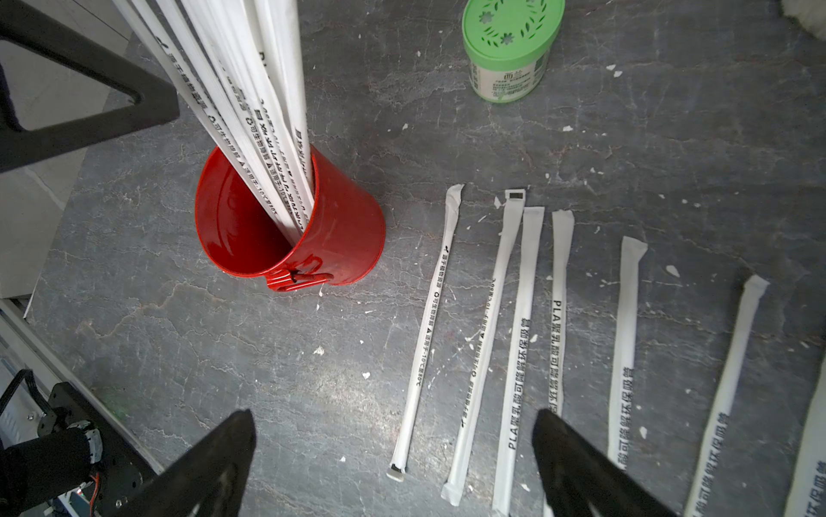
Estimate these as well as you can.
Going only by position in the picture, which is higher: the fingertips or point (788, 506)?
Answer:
The fingertips are higher in the picture.
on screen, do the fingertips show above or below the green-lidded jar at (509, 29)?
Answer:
In the frame, the fingertips are below the green-lidded jar at (509, 29).
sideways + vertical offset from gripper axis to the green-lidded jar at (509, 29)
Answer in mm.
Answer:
Move the gripper 77 millimetres right and 132 millimetres up.
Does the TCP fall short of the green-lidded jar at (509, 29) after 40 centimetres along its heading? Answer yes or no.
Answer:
No
